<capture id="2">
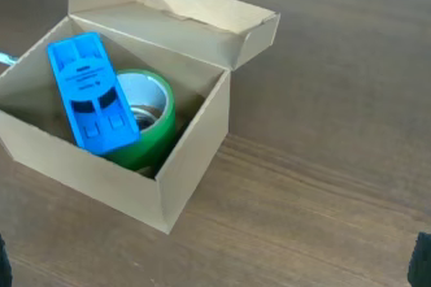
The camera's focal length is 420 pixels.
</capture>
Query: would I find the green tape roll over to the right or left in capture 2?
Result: left
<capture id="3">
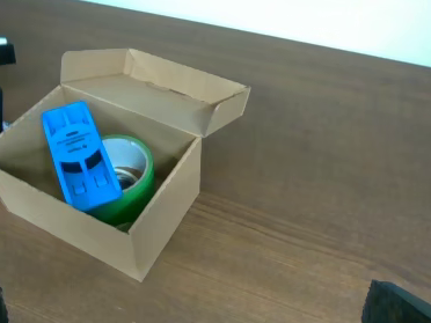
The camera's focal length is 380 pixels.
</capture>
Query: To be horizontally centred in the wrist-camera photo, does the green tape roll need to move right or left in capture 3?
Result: right
